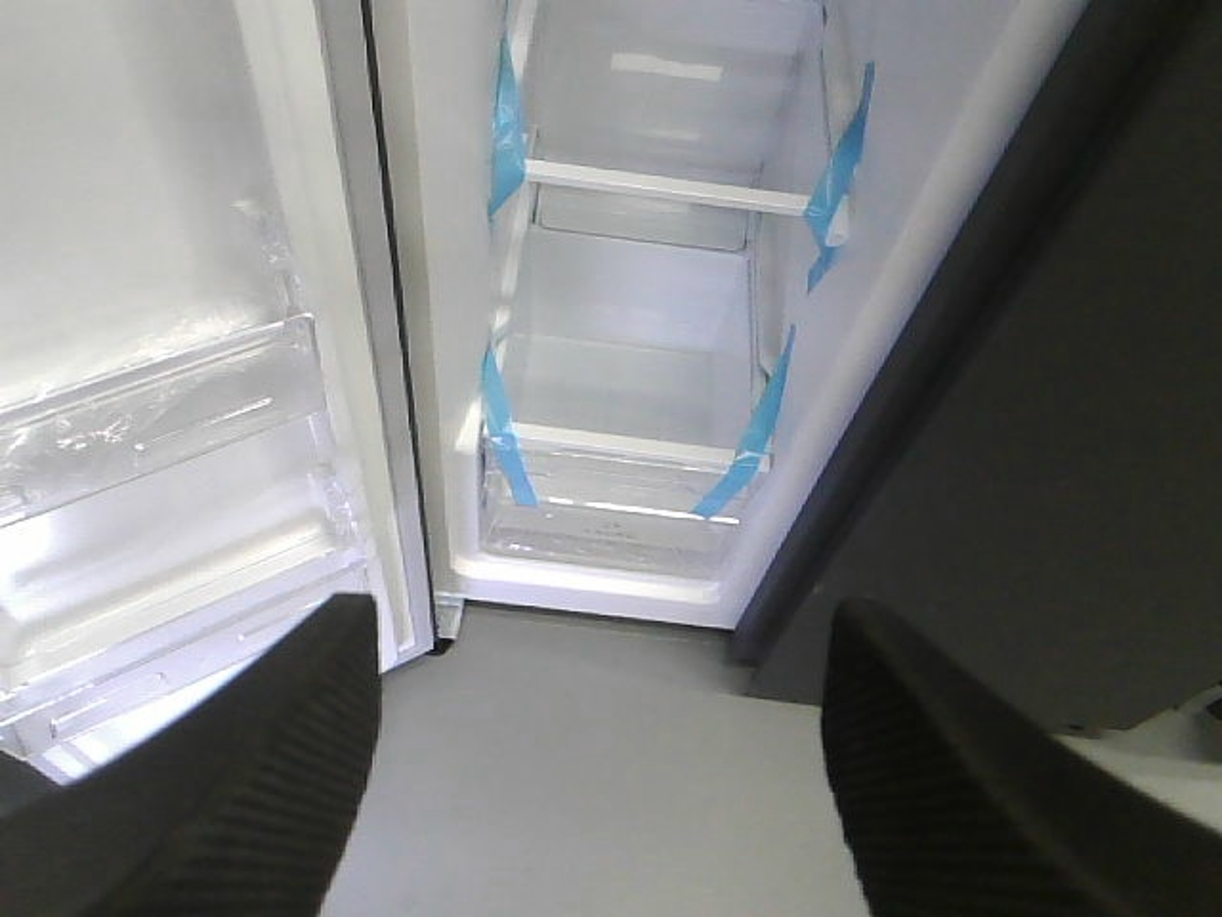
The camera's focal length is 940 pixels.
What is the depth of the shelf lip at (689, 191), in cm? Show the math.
True span ≈ 23.4 cm
Edge pixels: (528, 170), (804, 206)
Span in the image = √((804 - 528)² + (206 - 170)²) = 278 px
Depth = focal length × true span / span in the image = 940 × 23.4 / 278 = 79.1 cm
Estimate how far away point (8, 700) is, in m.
0.690
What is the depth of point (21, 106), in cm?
41.1
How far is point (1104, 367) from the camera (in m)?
0.636
